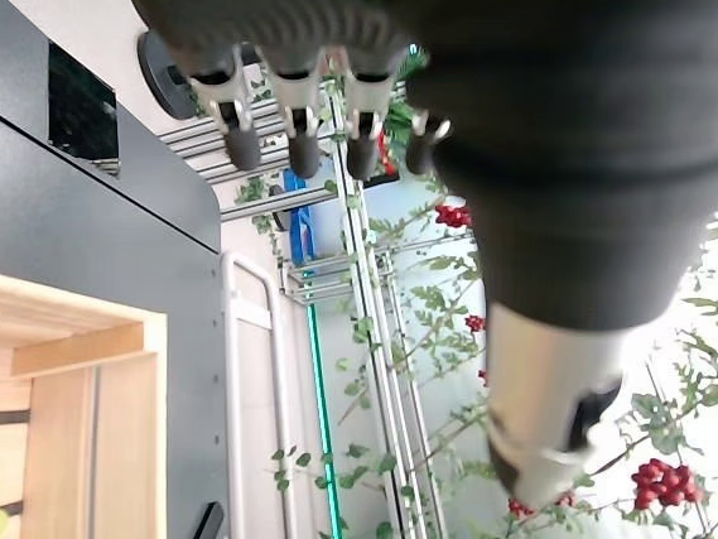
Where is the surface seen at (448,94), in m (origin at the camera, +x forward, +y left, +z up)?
(0.066, -0.014, 0.028)

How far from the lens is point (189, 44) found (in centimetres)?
9.2

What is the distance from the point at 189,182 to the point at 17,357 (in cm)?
46.4

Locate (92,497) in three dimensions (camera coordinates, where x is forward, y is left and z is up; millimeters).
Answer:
(282, 199, -171)

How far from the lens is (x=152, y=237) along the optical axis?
57.7cm

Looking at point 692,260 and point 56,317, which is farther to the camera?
point 56,317

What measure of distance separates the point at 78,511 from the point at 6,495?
0.060m

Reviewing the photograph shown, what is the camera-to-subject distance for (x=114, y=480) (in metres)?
0.284

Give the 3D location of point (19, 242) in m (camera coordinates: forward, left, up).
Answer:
(0.369, 0.318, 0.024)

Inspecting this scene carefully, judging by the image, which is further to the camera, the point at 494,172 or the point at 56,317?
the point at 56,317

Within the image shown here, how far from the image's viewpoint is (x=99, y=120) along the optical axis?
0.521 meters

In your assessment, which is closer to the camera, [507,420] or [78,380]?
[507,420]

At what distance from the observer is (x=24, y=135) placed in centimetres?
40.7

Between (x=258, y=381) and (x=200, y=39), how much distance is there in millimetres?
1696

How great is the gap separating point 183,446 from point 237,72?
0.532m

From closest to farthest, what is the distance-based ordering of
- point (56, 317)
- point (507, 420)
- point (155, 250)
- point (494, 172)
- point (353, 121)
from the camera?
point (494, 172) < point (507, 420) < point (353, 121) < point (56, 317) < point (155, 250)

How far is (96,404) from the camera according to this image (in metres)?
0.312

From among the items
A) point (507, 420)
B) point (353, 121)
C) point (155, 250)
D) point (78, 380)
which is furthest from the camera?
point (155, 250)

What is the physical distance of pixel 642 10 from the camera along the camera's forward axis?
0.049 metres

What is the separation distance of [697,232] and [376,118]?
4.70 inches

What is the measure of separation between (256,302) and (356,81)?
1.819m

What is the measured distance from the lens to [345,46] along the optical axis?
0.298ft

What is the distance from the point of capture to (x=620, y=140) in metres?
0.055
